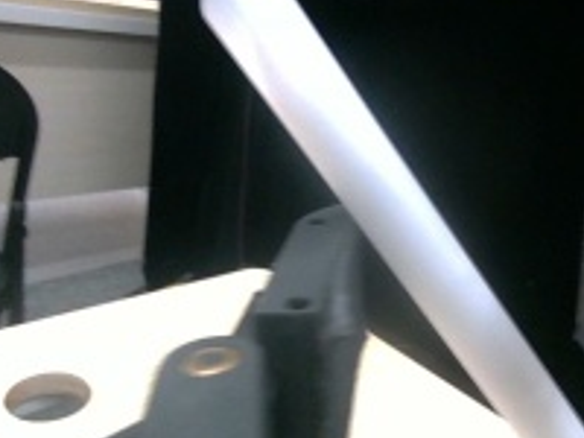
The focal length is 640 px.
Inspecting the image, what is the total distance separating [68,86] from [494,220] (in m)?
1.044

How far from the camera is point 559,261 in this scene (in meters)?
1.162

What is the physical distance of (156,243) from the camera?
1557mm

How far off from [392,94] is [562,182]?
0.447m

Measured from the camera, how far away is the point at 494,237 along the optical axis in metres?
1.258

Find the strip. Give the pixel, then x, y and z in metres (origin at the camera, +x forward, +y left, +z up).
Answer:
(421, 246), at (0.097, -0.020, -0.004)

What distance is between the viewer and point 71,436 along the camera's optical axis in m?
0.412

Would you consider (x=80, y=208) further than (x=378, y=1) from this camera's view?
Yes

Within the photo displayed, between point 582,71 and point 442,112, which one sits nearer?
point 582,71

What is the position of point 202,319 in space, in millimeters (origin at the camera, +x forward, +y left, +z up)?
(553, 71, -84)

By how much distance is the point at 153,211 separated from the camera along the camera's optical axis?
151.8 cm

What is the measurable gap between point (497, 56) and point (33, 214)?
1.262m

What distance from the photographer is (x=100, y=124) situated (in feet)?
5.607

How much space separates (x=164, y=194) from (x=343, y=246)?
57.12 inches

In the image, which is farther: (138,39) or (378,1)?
(138,39)

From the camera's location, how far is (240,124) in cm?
151.4

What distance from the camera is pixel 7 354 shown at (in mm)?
478

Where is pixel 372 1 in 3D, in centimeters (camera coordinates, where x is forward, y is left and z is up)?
(142.9, -18.4, 49.5)
